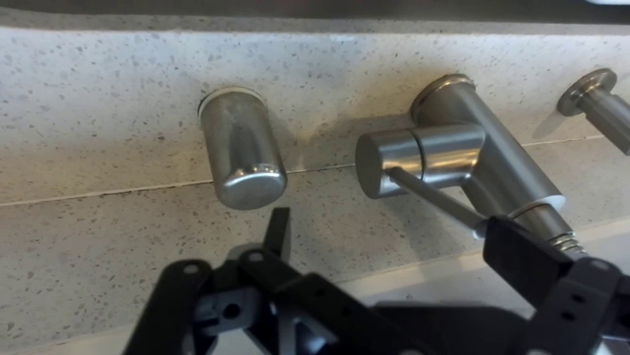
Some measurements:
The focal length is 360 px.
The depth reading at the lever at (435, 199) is 185 millimetres.
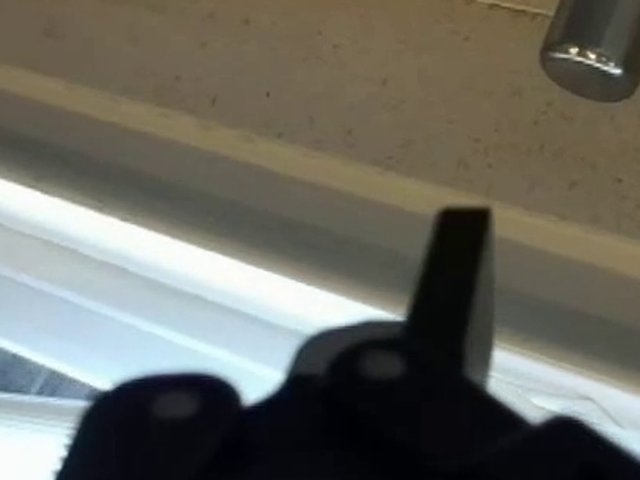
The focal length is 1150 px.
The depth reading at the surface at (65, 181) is 624 millimetres.
